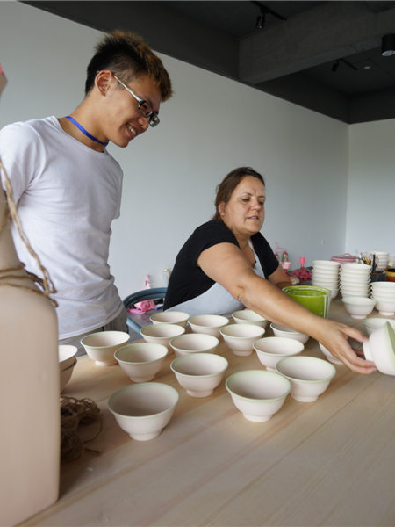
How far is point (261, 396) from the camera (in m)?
0.66
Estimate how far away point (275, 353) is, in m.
0.84
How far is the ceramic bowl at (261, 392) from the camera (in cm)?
68.8
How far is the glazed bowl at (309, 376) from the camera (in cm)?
75.5
